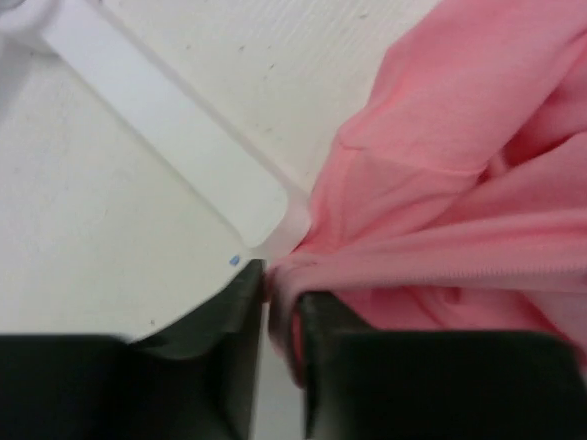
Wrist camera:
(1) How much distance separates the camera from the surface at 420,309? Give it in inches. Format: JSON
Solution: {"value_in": 5.6}
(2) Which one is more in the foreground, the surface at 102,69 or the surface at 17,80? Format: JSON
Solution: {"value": "surface at 102,69"}
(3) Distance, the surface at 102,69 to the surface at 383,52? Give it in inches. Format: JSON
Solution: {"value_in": 5.0}
